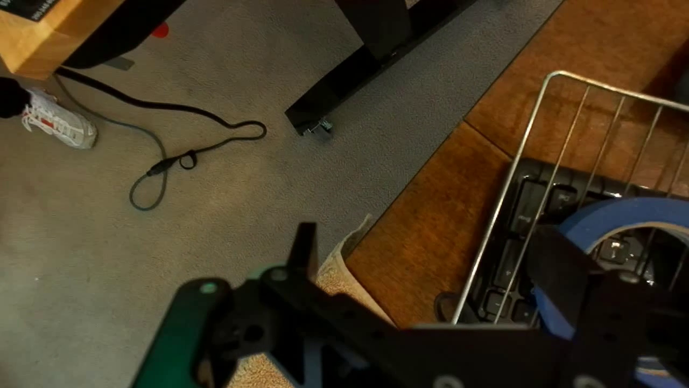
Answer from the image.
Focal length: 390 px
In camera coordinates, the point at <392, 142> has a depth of 43.6 in.
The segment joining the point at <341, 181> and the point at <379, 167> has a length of 4.7 in.
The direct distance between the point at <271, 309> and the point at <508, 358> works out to 2.4 in.
